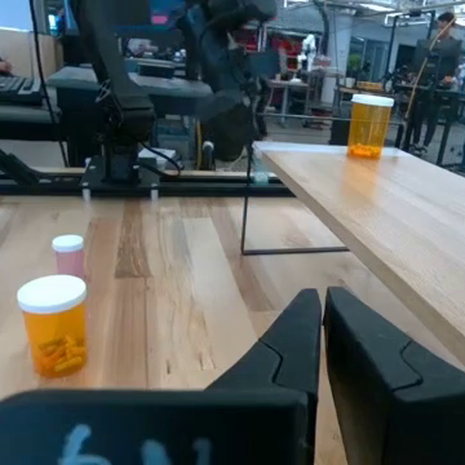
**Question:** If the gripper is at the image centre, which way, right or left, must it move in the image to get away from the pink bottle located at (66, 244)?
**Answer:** right

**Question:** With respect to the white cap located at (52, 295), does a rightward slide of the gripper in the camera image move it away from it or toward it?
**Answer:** away from it

